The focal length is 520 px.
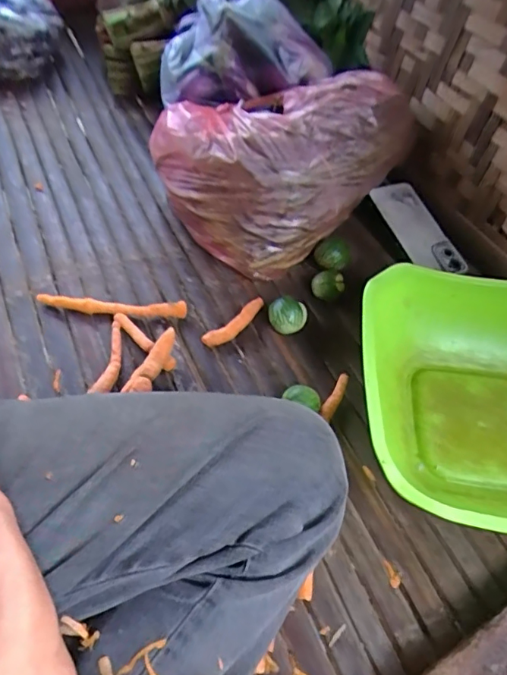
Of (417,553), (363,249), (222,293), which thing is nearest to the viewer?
(417,553)

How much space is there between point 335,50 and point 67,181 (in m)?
0.513

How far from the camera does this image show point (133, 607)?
1.072 ft

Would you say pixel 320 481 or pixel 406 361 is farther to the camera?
pixel 406 361

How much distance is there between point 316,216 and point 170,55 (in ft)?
1.192

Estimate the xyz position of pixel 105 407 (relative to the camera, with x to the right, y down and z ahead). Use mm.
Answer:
(-107, 51, 372)

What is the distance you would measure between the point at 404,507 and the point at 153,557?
278 millimetres

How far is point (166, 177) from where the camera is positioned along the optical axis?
2.216ft

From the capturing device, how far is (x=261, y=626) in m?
0.340

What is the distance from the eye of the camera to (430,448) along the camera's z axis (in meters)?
0.530

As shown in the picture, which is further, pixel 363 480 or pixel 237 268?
pixel 237 268

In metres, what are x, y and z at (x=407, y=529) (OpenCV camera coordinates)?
(0.144, 0.181, 0.484)

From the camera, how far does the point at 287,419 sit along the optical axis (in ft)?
1.218

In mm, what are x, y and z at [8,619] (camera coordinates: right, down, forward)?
(-118, 136, 249)

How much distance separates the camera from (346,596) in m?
0.446

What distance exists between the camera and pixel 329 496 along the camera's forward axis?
36.4 centimetres

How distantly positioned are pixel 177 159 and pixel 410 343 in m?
0.362

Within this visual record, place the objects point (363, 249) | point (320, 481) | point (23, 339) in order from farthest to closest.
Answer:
point (363, 249)
point (23, 339)
point (320, 481)

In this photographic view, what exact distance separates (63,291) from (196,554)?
16.25 inches

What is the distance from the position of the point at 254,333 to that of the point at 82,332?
200 millimetres

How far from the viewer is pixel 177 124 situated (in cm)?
64.2

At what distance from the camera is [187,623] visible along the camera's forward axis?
313mm

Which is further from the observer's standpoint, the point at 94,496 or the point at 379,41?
the point at 379,41
